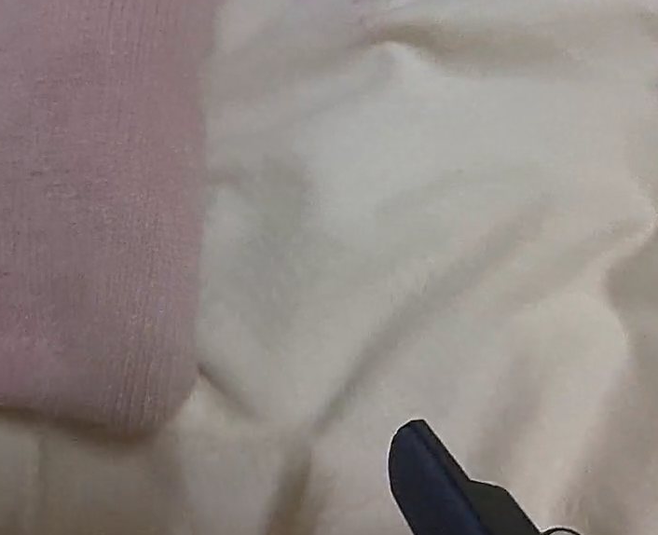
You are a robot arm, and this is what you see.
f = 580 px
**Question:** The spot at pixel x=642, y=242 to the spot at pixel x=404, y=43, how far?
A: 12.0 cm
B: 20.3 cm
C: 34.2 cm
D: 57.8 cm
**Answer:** A

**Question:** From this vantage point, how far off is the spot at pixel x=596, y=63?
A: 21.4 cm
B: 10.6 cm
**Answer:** A

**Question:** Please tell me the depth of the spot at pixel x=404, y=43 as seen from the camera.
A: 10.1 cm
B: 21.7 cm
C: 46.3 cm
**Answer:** B

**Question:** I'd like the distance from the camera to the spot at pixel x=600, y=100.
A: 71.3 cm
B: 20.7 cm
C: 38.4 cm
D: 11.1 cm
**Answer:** B

